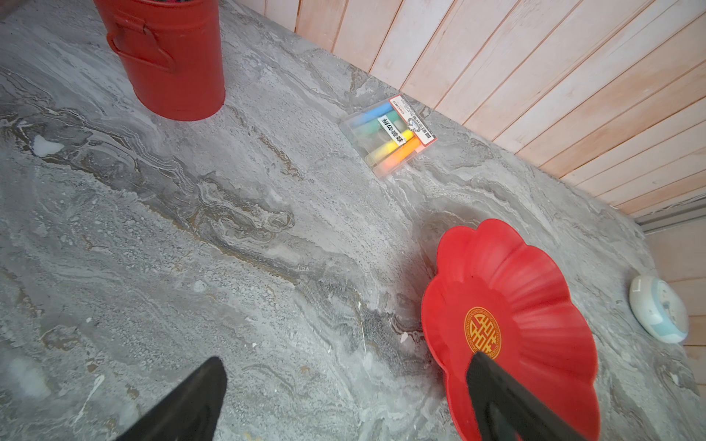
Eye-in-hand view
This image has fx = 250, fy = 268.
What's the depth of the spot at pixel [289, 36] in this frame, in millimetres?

380

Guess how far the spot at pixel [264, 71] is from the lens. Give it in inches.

13.3

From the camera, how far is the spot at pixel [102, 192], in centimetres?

22.3

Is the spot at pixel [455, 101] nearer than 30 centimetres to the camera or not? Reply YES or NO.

NO

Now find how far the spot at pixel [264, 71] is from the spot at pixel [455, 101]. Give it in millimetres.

322

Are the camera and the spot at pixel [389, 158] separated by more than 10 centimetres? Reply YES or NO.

YES

